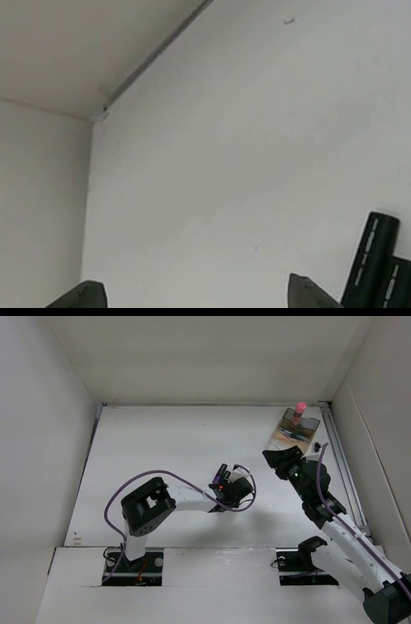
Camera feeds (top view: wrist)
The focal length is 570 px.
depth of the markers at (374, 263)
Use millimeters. It's 378 millimeters away.
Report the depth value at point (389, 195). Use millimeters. 400 millimeters from the camera.
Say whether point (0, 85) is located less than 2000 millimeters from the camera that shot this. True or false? true
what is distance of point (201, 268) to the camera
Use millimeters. The camera is 588 millimeters from point (201, 268).
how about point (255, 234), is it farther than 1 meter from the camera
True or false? false
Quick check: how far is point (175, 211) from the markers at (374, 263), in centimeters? Roughly 32.5 centimeters.
